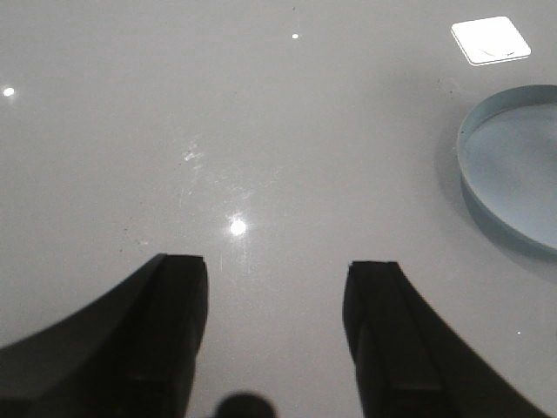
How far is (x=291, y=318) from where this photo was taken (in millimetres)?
327

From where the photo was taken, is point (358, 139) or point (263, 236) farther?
point (358, 139)

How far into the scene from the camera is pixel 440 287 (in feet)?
1.09

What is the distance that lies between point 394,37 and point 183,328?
1.610ft

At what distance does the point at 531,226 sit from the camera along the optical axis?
1.170 ft

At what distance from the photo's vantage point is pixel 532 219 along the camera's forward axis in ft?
1.18

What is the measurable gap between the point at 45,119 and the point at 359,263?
1.487 ft

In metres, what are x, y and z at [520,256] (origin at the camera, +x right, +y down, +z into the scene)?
(0.193, 0.053, 0.344)

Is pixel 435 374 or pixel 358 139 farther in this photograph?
pixel 358 139

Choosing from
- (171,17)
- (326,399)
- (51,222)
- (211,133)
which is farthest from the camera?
(171,17)

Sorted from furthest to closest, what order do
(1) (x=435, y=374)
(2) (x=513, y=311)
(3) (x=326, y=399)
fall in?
(2) (x=513, y=311) > (3) (x=326, y=399) > (1) (x=435, y=374)

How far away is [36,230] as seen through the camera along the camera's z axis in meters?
0.39

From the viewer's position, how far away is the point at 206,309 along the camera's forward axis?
0.12 metres

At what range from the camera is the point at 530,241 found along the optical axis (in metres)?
0.34

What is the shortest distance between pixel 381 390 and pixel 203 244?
0.989 feet

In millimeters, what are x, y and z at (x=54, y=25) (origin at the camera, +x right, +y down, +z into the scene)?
(-294, -214, 563)

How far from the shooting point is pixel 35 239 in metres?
0.38

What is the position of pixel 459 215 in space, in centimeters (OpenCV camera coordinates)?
(15.4, 2.2, 36.7)

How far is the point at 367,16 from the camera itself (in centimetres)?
53.2

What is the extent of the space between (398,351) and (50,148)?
0.45 meters

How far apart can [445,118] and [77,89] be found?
1.319 ft

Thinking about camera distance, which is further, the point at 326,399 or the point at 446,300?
the point at 446,300

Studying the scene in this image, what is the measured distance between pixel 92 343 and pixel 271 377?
0.26 m
